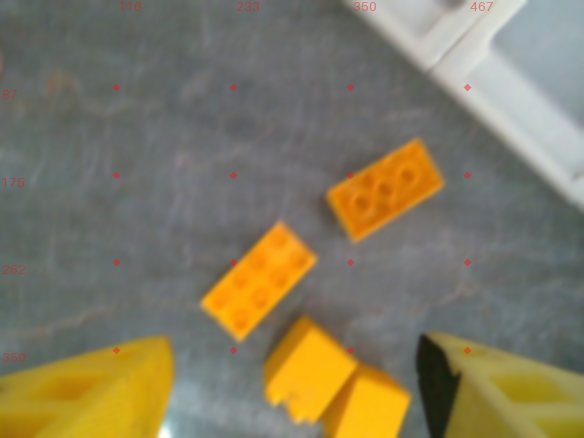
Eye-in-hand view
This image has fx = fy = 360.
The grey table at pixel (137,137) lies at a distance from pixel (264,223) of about 9 centimeters.
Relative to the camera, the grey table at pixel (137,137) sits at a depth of 21 centimeters.
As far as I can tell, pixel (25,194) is 20 centimeters from the camera.
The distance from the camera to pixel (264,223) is 22 centimeters.
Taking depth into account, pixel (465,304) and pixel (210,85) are 21 centimeters apart.
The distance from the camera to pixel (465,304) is 23 centimeters.
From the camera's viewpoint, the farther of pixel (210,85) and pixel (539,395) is pixel (210,85).
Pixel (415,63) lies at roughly 23 centimeters from the camera.
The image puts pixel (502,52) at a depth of 24 centimeters.
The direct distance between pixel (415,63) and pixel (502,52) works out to 6 centimeters.
